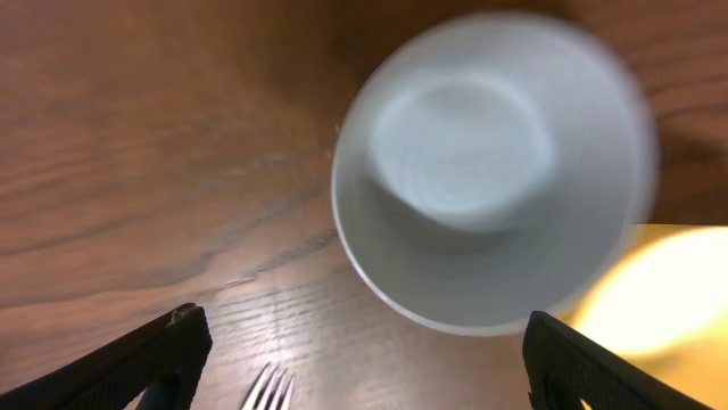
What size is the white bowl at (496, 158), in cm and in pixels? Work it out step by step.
Real size ≈ 11.9 cm
Opposite edges: (384, 64), (597, 277)
Apparent size = √((597 − 384)² + (277 − 64)²) = 301 px
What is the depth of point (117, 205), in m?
0.178
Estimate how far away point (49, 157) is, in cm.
17.2
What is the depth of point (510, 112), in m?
0.171
